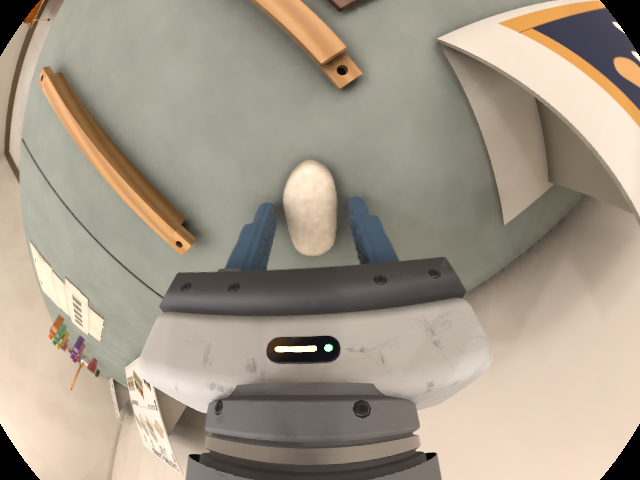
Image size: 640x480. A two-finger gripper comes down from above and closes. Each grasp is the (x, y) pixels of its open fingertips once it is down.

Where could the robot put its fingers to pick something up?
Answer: [[104, 183], [108, 105]]

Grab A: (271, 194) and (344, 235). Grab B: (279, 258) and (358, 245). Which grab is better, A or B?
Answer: A

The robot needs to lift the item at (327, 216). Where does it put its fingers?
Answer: [[272, 214], [349, 205]]

